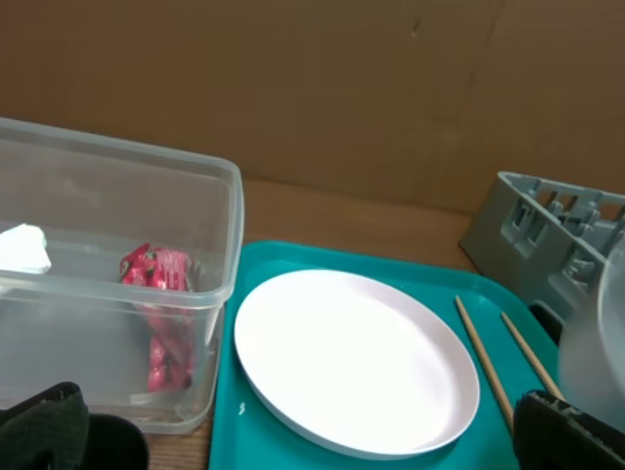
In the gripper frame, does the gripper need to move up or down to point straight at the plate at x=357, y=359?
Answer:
down
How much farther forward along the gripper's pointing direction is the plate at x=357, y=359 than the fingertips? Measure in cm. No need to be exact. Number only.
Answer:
20
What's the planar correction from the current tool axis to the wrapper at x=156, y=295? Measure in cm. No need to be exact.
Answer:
left 7, down 4
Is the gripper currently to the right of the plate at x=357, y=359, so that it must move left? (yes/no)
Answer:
no
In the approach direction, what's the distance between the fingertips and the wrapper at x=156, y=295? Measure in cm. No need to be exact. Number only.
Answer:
11
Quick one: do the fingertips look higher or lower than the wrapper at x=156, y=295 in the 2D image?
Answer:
lower
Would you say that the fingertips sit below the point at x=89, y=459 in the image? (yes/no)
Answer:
no
